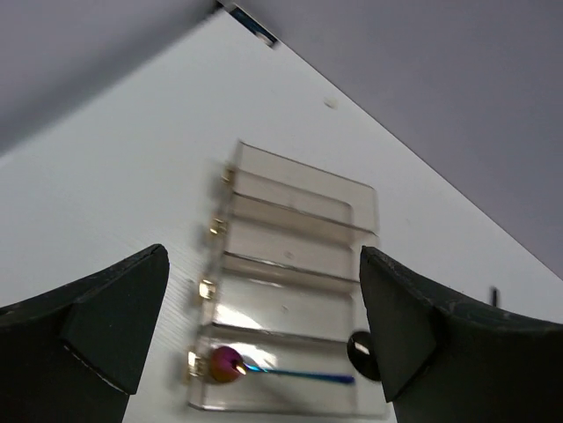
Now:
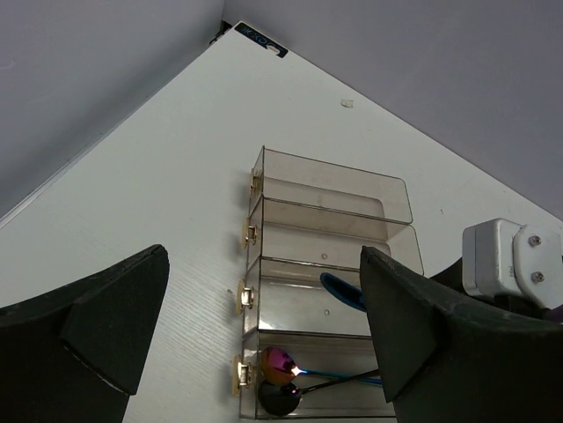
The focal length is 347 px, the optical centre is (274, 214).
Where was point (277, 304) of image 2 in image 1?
[237, 298]
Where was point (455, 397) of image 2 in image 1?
on the gripper
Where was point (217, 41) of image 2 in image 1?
[209, 24]
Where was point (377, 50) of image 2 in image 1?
[367, 55]
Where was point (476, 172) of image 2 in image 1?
[445, 186]
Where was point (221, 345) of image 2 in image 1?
[176, 334]
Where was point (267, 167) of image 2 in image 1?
[243, 162]
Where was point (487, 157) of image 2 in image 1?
[458, 173]
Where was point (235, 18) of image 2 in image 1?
[229, 0]
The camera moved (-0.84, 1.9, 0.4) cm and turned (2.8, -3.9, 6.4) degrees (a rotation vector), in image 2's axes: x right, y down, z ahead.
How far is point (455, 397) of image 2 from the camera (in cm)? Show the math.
Same point in image 1: it moves with the camera, so can't triangulate
Depth ≈ 7.1 cm
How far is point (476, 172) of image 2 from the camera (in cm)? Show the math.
Same point in image 1: (445, 186)
Lens distortion: small
Without the rotation = (445, 186) rotated by (-2.8, 3.9, -6.4) degrees = (471, 181)
Shift in y = 181 − 172 = 9 px, too small to triangulate
Depth ≈ 68.9 cm
